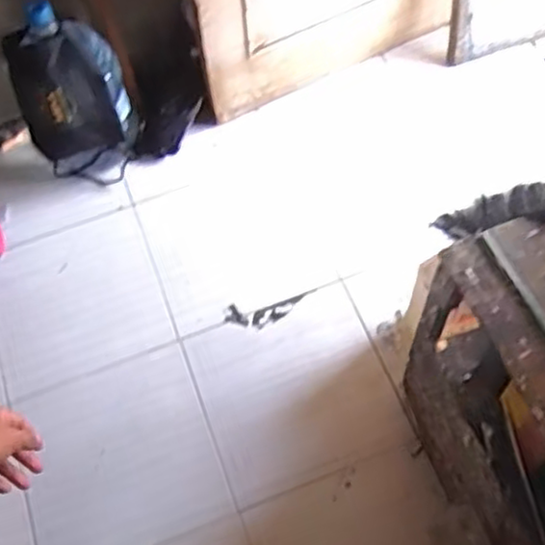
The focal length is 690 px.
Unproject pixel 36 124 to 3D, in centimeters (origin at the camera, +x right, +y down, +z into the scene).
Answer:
(-58.2, -36.4, 166.7)

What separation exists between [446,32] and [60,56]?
108.9 cm

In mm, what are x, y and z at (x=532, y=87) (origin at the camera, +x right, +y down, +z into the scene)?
(730, -520, 1927)

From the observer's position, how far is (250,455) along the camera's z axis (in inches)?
57.20

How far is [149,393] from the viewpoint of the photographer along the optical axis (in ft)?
4.93

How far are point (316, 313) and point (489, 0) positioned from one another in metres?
0.94

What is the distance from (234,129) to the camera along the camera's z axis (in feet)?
6.04

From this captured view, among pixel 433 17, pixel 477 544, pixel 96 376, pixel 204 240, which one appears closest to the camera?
pixel 477 544

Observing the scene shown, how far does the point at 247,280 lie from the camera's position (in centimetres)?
164.2

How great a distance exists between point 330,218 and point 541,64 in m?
0.78

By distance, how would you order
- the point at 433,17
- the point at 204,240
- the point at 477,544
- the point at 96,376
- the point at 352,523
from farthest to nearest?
the point at 433,17 → the point at 204,240 → the point at 96,376 → the point at 352,523 → the point at 477,544

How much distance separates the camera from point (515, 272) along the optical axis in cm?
91.2

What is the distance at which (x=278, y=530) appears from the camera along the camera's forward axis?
137.8cm

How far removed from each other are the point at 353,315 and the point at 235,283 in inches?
11.52

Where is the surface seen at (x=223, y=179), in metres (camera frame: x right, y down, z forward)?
(-0.128, -0.244, 1.790)

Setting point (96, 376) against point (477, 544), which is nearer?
point (477, 544)

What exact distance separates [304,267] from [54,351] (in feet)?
2.01

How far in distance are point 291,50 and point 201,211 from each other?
470mm

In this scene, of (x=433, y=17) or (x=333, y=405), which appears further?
(x=433, y=17)

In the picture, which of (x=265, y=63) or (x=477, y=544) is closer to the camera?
(x=477, y=544)

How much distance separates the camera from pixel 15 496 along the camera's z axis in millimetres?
1355

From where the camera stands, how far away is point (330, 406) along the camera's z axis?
148.8cm

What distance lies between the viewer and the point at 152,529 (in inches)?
54.14
